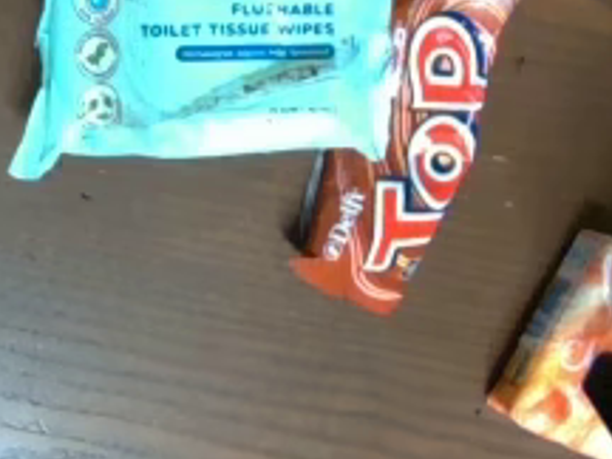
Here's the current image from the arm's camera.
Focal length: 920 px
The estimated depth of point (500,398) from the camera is 36.1 centimetres.
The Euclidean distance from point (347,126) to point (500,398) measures 13.0 centimetres.
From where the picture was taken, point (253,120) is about 28.2 centimetres away.
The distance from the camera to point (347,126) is 29.6 centimetres.
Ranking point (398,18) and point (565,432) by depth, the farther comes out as point (565,432).
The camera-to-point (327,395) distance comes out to 34.4 centimetres.
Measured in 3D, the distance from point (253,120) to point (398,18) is 6.0 centimetres.
